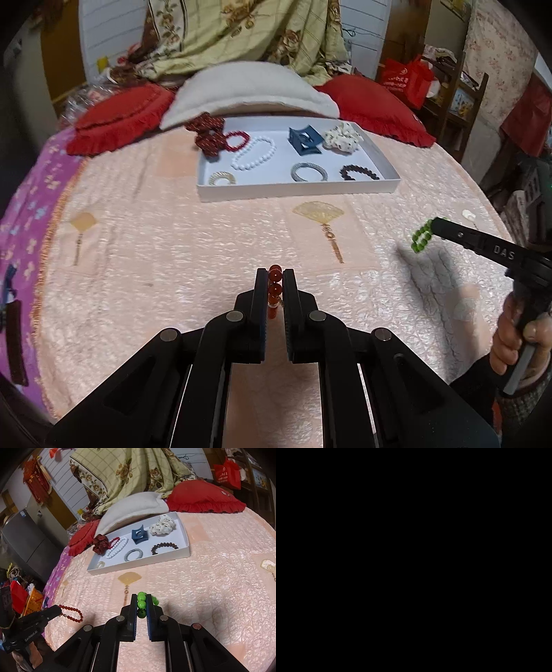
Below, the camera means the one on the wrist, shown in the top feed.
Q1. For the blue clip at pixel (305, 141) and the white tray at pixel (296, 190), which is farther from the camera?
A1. The blue clip is more distant.

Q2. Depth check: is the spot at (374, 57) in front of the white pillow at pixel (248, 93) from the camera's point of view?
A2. Nope

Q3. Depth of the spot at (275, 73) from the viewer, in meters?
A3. Maybe 0.434 m.

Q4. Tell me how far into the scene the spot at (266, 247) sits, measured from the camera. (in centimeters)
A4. Maybe 26.0 cm.

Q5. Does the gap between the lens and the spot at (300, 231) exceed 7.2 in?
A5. Yep

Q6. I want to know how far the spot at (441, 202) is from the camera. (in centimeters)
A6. Looks like 34.8 cm.

